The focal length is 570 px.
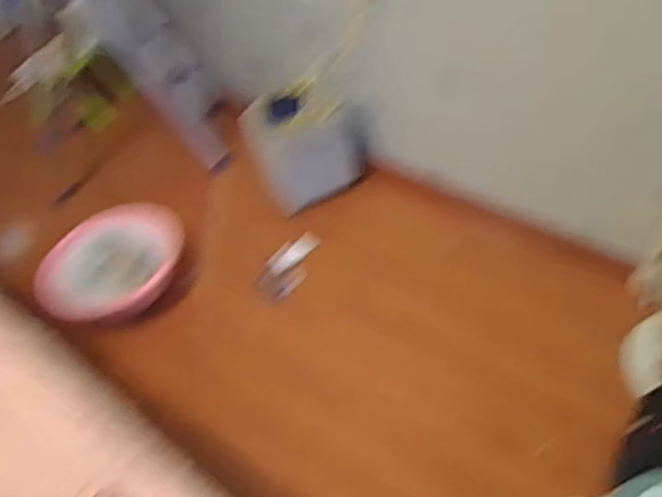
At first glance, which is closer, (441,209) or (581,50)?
(581,50)

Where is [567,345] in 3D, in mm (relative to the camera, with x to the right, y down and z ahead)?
(729, 299, 1744)

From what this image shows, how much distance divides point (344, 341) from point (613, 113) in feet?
3.299

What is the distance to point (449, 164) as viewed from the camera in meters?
1.914

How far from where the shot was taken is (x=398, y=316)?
1.753 meters

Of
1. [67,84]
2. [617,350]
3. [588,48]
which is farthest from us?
[67,84]

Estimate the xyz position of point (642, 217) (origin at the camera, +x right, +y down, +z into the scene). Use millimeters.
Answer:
(893, -89, 1606)

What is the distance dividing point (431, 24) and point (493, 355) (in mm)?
1033

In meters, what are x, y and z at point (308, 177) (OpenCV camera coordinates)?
(-0.084, -0.266, 2.116)

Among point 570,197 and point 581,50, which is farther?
point 570,197

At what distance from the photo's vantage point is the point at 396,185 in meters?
1.976

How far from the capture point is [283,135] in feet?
6.645

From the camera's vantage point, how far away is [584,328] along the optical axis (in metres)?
1.747

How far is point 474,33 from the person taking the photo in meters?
1.684

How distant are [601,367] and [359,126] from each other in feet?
3.642

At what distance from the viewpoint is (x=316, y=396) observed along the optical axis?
1.662m

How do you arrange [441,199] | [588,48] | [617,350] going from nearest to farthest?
[588,48]
[617,350]
[441,199]

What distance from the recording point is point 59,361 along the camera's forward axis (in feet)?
3.935

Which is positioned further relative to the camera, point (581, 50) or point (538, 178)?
point (538, 178)

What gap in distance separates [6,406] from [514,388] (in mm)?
1327

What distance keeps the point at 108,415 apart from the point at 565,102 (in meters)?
1.436

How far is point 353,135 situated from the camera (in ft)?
6.628

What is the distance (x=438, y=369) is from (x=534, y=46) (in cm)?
99.4
